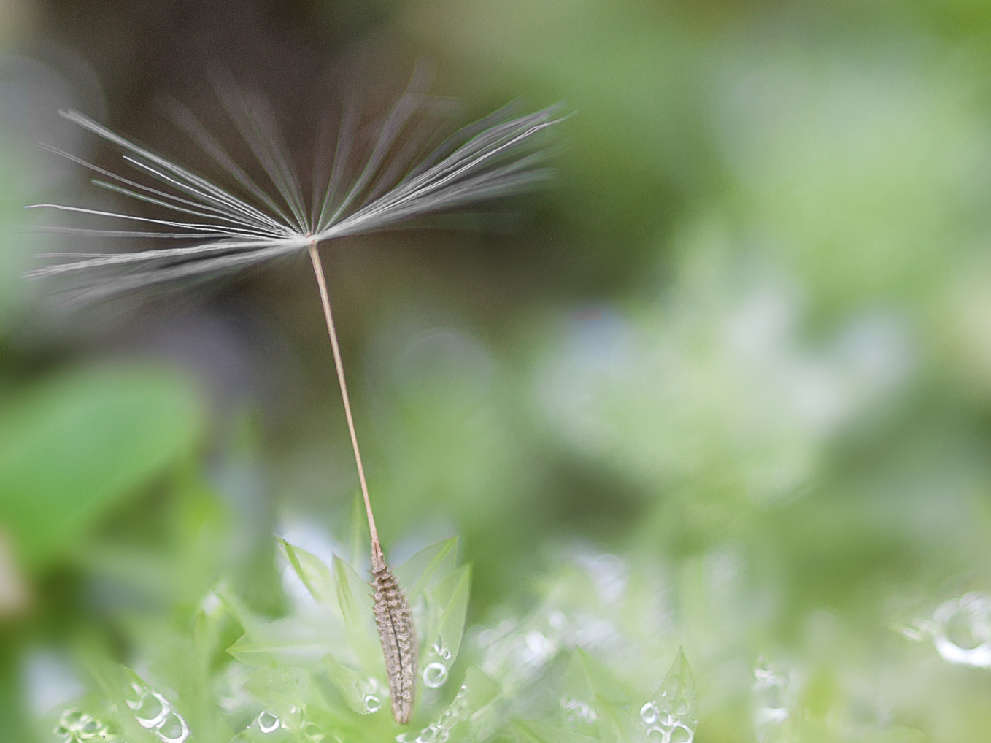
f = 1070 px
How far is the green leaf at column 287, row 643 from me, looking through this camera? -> 0.022 m
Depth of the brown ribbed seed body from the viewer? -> 0.019 m
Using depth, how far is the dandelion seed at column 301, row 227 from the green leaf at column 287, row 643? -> 0.010 m
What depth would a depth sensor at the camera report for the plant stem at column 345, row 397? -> 0.020 m
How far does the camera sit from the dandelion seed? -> 0.025 m
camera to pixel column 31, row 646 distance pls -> 0.026 m
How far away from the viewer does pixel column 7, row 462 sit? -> 0.027 m
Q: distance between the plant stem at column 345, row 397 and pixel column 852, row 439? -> 0.017 m
